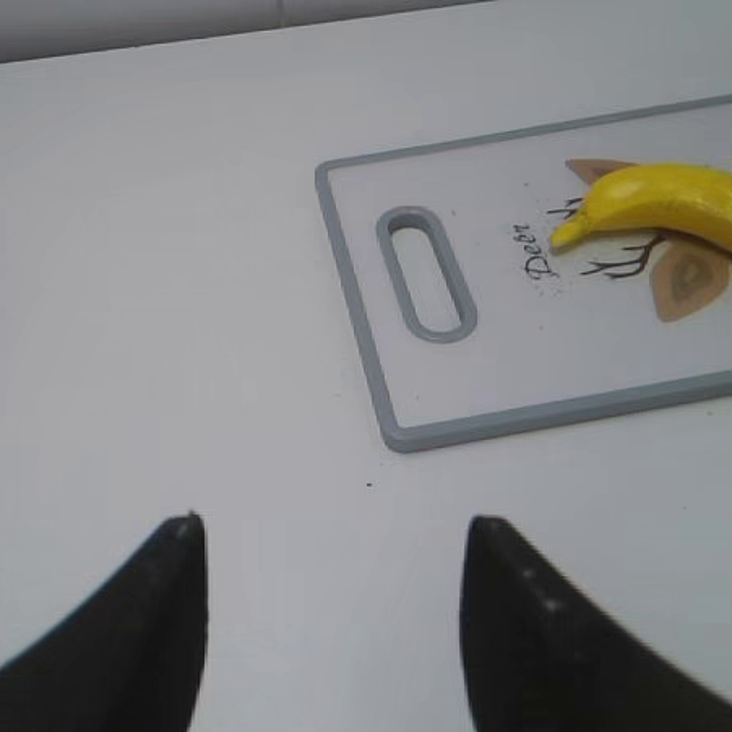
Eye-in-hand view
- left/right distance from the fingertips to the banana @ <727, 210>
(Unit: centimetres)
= right by 21.4
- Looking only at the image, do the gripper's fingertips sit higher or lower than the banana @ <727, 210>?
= Lower.
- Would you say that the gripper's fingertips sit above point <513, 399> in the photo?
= No.
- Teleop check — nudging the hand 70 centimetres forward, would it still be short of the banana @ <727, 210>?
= No.
